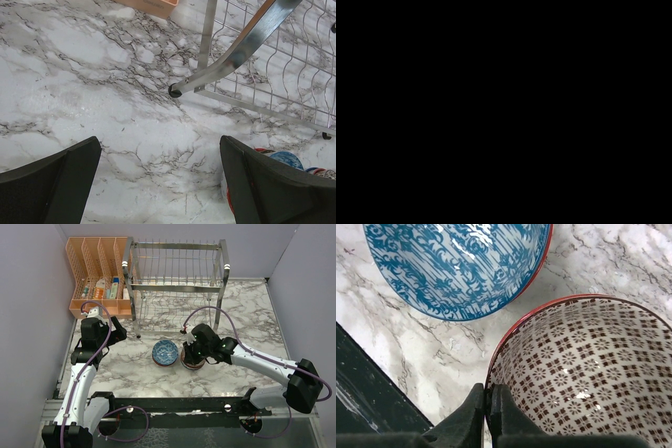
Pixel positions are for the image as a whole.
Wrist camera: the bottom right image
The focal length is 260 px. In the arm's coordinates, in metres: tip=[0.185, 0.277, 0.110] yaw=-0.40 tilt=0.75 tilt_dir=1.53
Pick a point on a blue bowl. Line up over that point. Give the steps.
Blue bowl: pixel (455, 251)
Where the gripper would land: (501, 378)
Offset right in the image ≈ -0.045 m
Offset up in the image ≈ 0.088 m
Image right, in the arm's axes = (cos(yaw), sin(yaw)) = (cos(-0.40), sin(-0.40)) = (0.921, -0.389)
Image up, in the arm's axes = (-sin(yaw), cos(yaw)) = (0.389, 0.921)
Move = offset right × image right + offset up × image up = -0.045 × (0.921, -0.389) + 0.088 × (0.389, 0.921) = (-0.007, 0.099) m
New position = tip + move = (0.185, 0.277) + (-0.007, 0.099) = (0.178, 0.376) m
Length of the move = √((-0.007)² + 0.099²) = 0.099 m
Lined up already (within 0.02 m)? 0.099 ≥ 0.02, so no
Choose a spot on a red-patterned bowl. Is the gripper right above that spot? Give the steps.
Red-patterned bowl: pixel (593, 369)
Where the gripper would land: (501, 378)
Offset right in the image ≈ 0.058 m
Offset up in the image ≈ 0.002 m
Image right, in the arm's axes = (cos(yaw), sin(yaw)) = (cos(-0.40), sin(-0.40)) = (0.921, -0.389)
Image up, in the arm's axes = (-sin(yaw), cos(yaw)) = (0.389, 0.921)
Move = offset right × image right + offset up × image up = 0.058 × (0.921, -0.389) + 0.002 × (0.389, 0.921) = (0.054, -0.021) m
New position = tip + move = (0.185, 0.277) + (0.054, -0.021) = (0.239, 0.256) m
Length of the move = √(0.054² + (-0.021)²) = 0.058 m
Lined up (within 0.02 m)? 0.058 ≥ 0.02, so no
